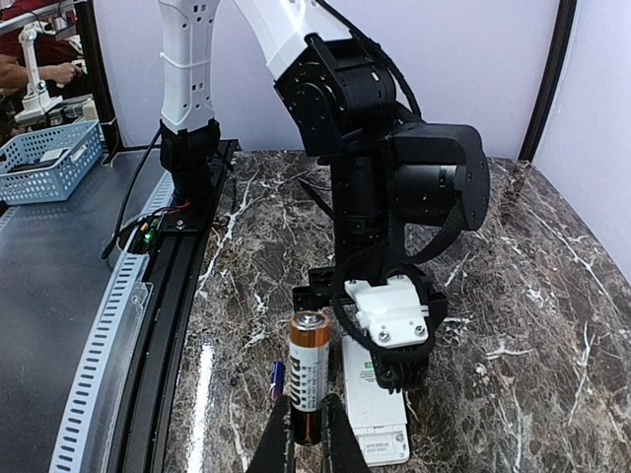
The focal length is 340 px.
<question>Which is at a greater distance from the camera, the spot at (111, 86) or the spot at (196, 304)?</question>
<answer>The spot at (111, 86).</answer>
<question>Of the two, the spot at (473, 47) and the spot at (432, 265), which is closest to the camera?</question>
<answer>The spot at (432, 265).</answer>
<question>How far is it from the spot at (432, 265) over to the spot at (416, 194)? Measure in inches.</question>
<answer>Around 10.3 inches.</answer>
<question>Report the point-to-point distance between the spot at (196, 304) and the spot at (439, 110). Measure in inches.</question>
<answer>Around 25.1 inches.</answer>
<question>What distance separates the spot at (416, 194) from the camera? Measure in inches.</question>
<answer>Around 8.3 inches.</answer>
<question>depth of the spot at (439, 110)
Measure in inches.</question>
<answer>Around 26.9 inches.</answer>
